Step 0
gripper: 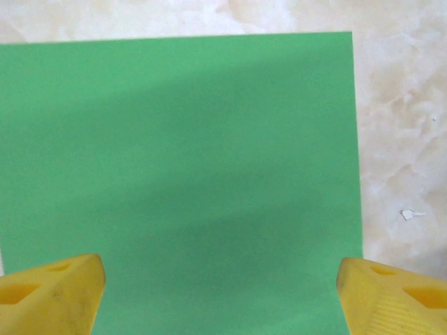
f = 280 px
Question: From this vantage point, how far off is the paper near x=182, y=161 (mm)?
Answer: 145 mm

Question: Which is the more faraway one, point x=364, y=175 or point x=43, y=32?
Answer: Point x=364, y=175

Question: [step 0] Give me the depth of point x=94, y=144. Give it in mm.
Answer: 138 mm

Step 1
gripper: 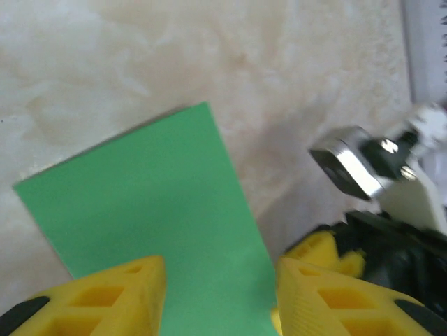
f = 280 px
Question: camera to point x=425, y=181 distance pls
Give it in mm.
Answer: 144 mm

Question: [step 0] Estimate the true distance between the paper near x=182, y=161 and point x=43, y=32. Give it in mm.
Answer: 90 mm

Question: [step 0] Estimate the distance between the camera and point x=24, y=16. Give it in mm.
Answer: 129 mm

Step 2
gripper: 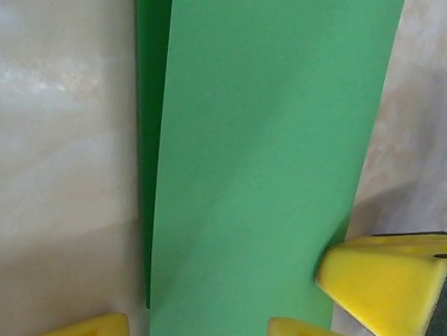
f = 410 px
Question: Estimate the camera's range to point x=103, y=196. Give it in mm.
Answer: 81 mm

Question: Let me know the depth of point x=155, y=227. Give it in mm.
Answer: 92 mm

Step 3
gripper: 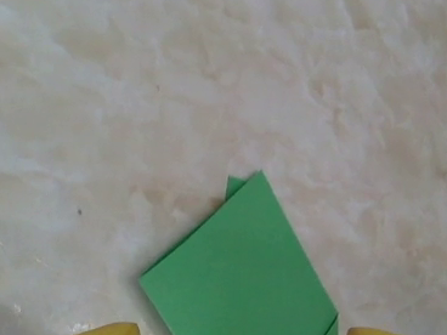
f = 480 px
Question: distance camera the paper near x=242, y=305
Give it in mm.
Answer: 237 mm

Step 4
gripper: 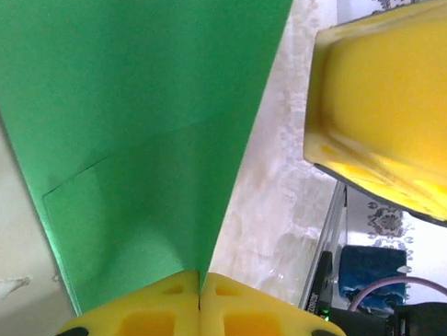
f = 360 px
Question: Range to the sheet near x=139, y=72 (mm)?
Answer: 98 mm

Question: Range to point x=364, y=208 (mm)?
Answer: 630 mm

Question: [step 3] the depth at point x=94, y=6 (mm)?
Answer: 226 mm

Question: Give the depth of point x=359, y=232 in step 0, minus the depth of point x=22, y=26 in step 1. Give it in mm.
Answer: 51 mm

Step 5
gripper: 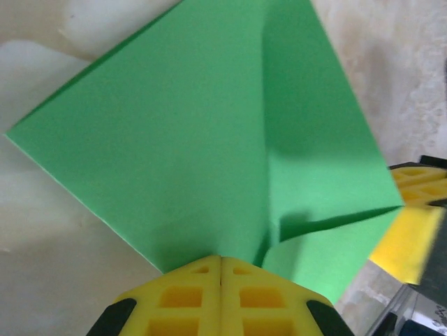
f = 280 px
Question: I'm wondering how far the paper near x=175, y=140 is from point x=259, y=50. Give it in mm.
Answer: 42 mm

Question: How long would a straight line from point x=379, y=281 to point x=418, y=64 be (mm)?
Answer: 238 mm

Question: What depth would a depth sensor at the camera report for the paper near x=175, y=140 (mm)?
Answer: 77 mm

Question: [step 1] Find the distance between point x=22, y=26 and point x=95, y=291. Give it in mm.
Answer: 112 mm

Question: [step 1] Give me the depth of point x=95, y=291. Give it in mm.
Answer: 72 mm

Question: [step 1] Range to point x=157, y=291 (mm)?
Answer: 84 mm

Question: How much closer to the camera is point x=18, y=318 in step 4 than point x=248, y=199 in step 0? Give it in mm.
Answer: 83 mm

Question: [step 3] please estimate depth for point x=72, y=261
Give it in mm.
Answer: 197 mm

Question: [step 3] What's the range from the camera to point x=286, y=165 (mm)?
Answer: 281 mm

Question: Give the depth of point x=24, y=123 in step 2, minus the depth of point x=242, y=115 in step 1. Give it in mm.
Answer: -132 mm

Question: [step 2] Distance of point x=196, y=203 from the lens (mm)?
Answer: 99 mm

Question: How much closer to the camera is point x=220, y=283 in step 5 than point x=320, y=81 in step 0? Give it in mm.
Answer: 80 mm

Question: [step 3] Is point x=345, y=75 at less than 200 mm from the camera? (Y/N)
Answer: N

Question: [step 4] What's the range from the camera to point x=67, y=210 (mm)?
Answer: 79 mm

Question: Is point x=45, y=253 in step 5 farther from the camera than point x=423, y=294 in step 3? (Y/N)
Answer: N

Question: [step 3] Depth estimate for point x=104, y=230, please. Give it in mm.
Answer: 208 mm

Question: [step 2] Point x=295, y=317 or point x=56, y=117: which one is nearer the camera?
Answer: Point x=56, y=117

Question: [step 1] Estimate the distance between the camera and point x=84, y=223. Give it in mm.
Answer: 126 mm

